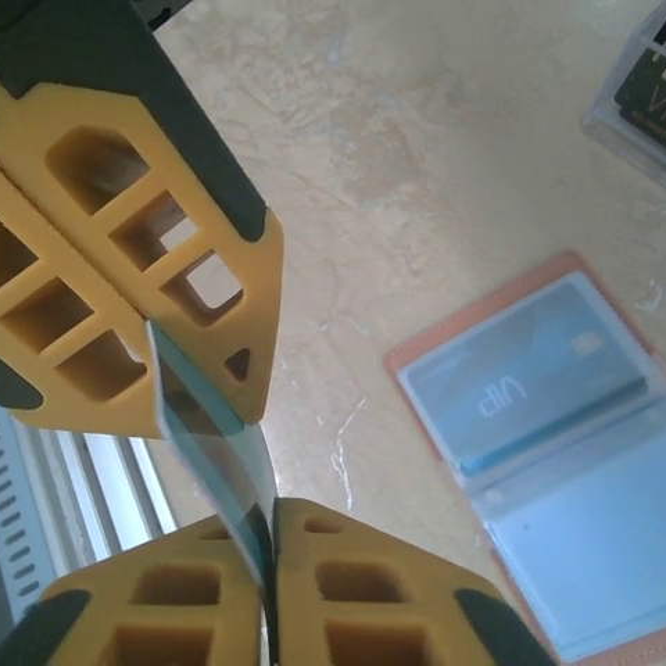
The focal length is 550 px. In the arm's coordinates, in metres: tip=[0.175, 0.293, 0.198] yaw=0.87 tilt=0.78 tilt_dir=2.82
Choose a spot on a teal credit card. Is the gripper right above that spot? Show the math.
Teal credit card: at (231, 472)
Going straight down, the gripper lands at: (409, 489)
Gap right in the picture ≈ 0.004 m
Gap up in the picture ≈ 0.009 m
Picture right, in the arm's axes = (cos(yaw), sin(yaw)) = (cos(0.87), sin(0.87)) = (0.645, 0.764)
Picture up, in the arm's axes = (-sin(yaw), cos(yaw)) = (-0.764, 0.645)
Move = gap right × picture right + gap up × picture up = 0.004 × (0.645, 0.764) + 0.009 × (-0.764, 0.645) = (-0.004, 0.009) m
New position = tip + move = (0.175, 0.293) + (-0.004, 0.009) = (0.171, 0.302) m
Distance to move = √((-0.004)² + 0.009²) = 0.010 m
Lined up (within 0.02 m)? 0.010 < 0.02, so yes
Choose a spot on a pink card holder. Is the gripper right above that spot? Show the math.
Pink card holder: at (577, 458)
Going straight down, the gripper lands at: (409, 489)
Gap right in the picture ≈ 0.073 m
Gap up in the picture ≈ 0.014 m
Picture right, in the arm's axes = (cos(yaw), sin(yaw)) = (cos(0.87), sin(0.87)) = (0.645, 0.764)
Picture up, in the arm's axes = (-sin(yaw), cos(yaw)) = (-0.764, 0.645)
Move = gap right × picture right + gap up × picture up = 0.073 × (0.645, 0.764) + 0.014 × (-0.764, 0.645) = (0.036, 0.065) m
New position = tip + move = (0.175, 0.293) + (0.036, 0.065) = (0.211, 0.358) m
Distance to move = √(0.036² + 0.065²) = 0.074 m
Lined up (within 0.02 m)? 0.074 ≥ 0.02, so no
